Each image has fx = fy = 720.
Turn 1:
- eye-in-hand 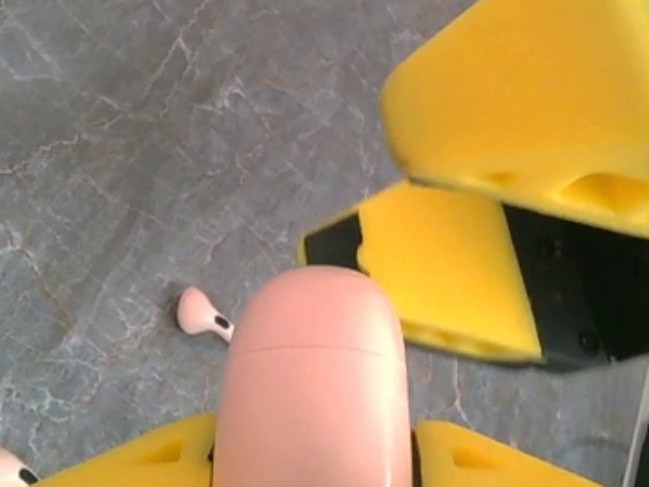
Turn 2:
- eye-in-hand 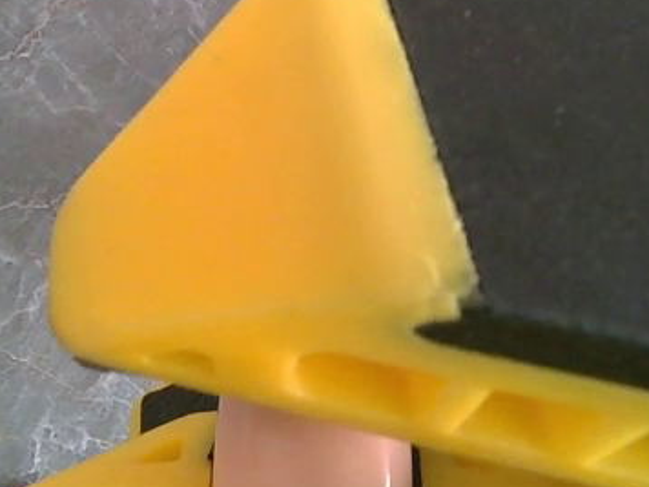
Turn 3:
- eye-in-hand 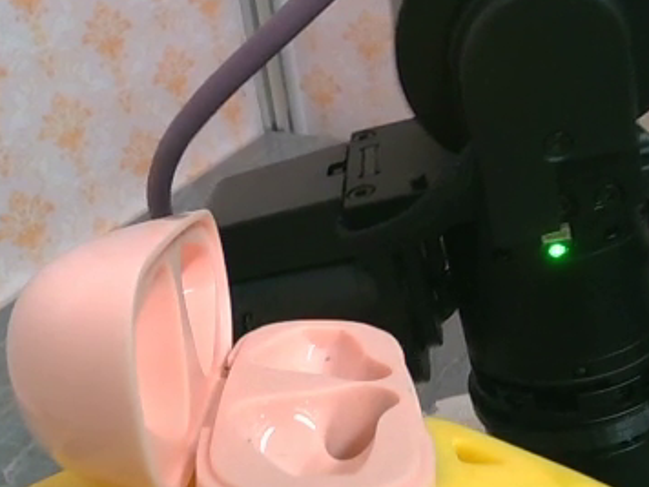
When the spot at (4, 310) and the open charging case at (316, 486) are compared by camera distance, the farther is the spot at (4, 310).
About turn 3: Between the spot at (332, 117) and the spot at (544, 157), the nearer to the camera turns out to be the spot at (544, 157).
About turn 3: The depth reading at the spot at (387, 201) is 17.6 cm.
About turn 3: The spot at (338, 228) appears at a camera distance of 18.7 cm.
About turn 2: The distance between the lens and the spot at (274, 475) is 6.5 cm.
